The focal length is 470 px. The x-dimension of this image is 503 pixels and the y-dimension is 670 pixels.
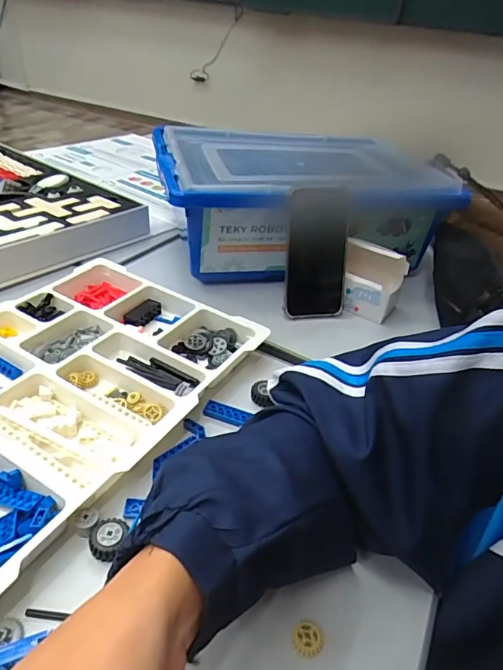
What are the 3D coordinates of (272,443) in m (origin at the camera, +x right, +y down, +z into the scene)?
(0.013, 0.071, 0.308)

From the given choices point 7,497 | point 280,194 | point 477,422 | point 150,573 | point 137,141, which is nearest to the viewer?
point 150,573

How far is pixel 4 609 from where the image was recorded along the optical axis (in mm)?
308

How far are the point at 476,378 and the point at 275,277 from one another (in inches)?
16.61

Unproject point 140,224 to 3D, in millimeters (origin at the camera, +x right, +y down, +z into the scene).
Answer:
(-176, -175, 751)

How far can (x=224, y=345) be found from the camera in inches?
21.05

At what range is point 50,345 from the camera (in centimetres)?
50.3

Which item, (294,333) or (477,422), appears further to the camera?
(294,333)

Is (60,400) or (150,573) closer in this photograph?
(150,573)

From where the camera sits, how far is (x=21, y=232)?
63.2cm

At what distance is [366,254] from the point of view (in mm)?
610

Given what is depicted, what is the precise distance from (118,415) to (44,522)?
11.1cm

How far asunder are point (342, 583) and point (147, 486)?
0.171 m

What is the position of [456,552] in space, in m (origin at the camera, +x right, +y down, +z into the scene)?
(0.138, 0.147, 0.318)

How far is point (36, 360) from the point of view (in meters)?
0.459

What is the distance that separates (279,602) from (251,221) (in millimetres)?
434

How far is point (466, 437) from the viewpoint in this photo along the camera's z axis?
0.943ft

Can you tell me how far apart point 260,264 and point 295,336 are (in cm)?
11.9

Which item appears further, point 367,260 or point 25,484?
point 367,260

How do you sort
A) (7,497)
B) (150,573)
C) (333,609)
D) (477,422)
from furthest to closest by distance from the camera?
1. (7,497)
2. (333,609)
3. (477,422)
4. (150,573)

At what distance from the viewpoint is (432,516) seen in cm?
31.1

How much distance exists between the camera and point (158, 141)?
0.713 meters

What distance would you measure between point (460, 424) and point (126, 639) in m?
0.215
